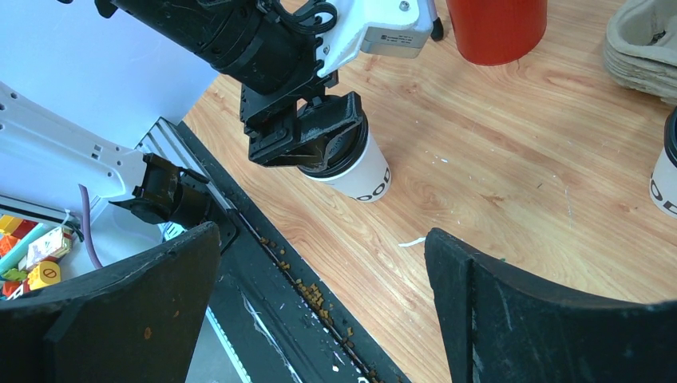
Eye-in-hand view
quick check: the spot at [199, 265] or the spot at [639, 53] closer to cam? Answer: spot at [199, 265]
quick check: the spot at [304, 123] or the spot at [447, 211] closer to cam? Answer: spot at [304, 123]
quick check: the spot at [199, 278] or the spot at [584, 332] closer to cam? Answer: spot at [584, 332]
